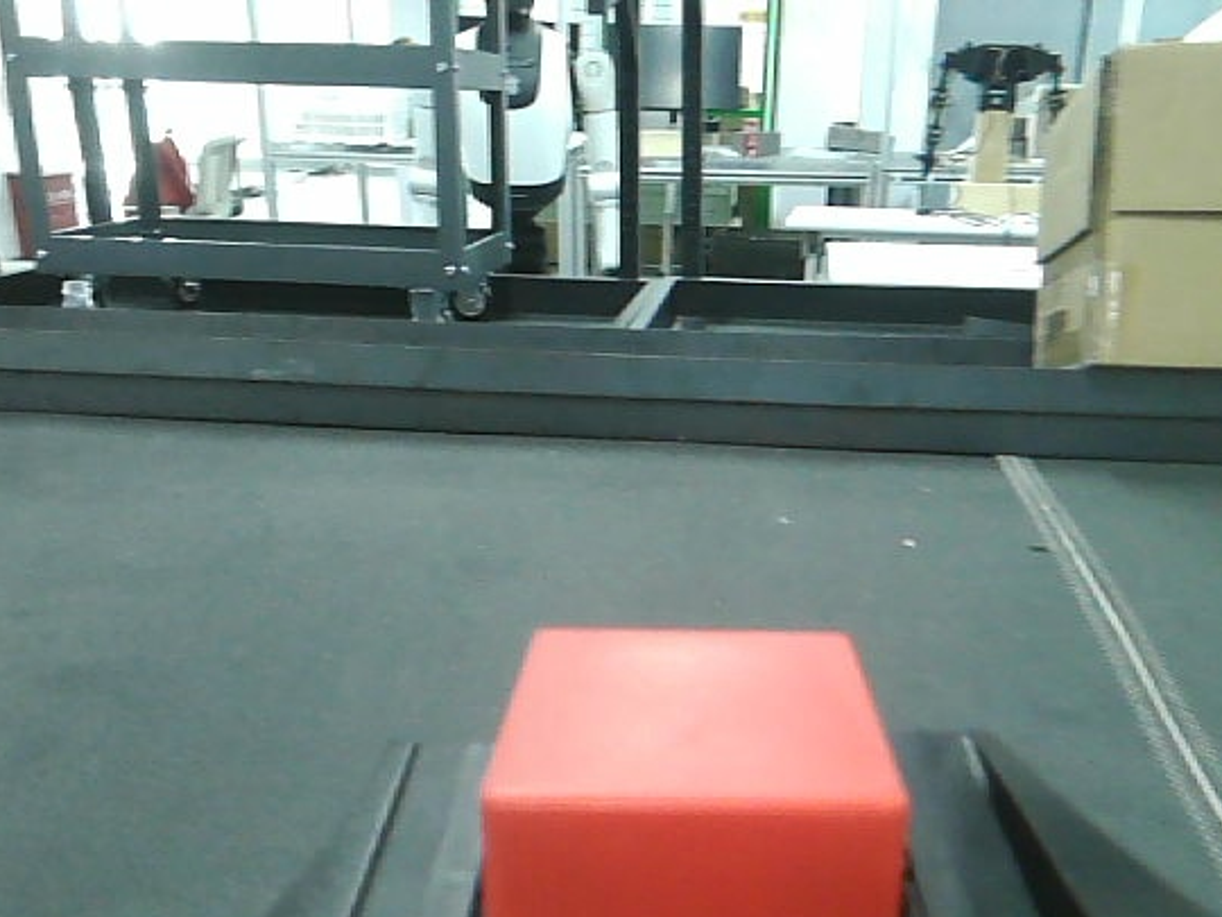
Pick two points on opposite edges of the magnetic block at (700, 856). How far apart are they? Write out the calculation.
Physical span: about 3.4 cm
Opposite edges: (483, 856), (906, 856)
Span in the image = 906 - 483 = 423 px
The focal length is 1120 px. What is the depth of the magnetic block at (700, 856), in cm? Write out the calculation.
Depth = focal length * physical span / span in the image = 1120 * 3.4 / 423 = 9.0 cm
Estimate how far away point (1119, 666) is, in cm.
63.1
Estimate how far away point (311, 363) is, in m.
1.018
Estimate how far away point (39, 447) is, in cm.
96.5
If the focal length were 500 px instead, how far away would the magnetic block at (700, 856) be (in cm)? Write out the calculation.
Depth = focal length * physical span / span in the image = 500 * 3.4 / 423 = 4.0 cm
